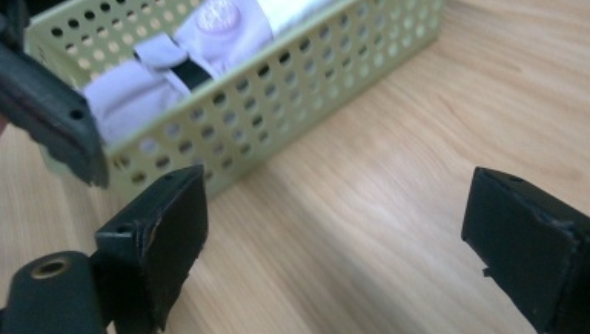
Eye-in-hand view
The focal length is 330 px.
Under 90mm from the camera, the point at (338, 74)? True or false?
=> false
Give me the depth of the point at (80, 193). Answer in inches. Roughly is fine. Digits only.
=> 10
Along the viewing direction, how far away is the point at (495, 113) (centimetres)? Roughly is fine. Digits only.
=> 22
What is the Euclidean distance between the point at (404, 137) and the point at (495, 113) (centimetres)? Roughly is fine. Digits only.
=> 6
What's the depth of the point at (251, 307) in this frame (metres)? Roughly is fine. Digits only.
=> 0.18
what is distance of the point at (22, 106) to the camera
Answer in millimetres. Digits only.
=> 88
